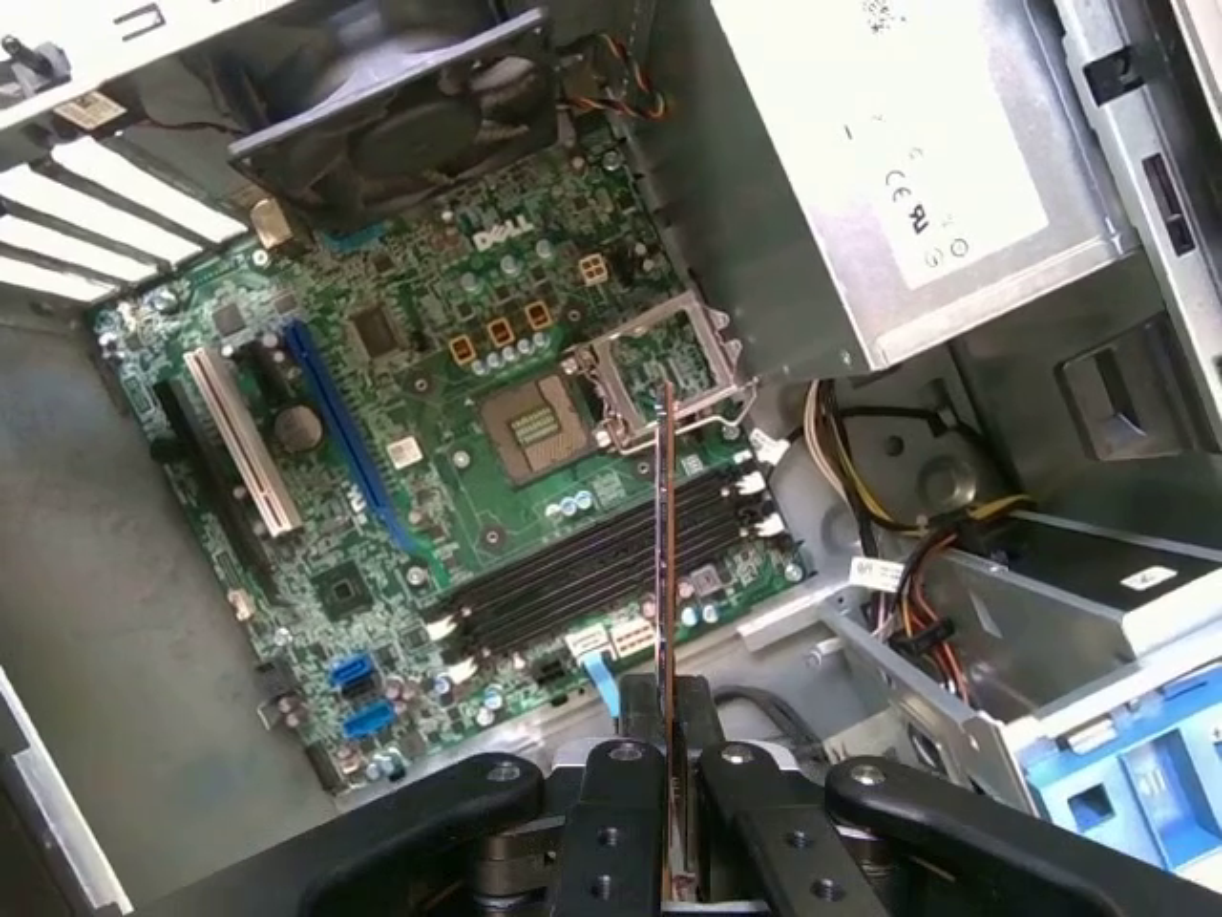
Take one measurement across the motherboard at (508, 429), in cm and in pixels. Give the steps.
Actual size: about 24.7 cm
Endpoints: (211, 559), (722, 336)
Apparent size = sqrt((722 - 211)^2 + (559 - 336)^2) = 558 px
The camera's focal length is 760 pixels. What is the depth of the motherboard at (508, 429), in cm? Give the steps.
Distance = focal length * actual size / apparent size = 760 * 24.7 / 558 = 33.6 cm
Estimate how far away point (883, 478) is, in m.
0.361
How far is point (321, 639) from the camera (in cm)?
34.2
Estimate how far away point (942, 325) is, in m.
0.204
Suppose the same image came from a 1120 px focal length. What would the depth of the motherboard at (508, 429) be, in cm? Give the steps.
Distance = focal length * actual size / apparent size = 1120 * 24.7 / 558 = 49.6 cm
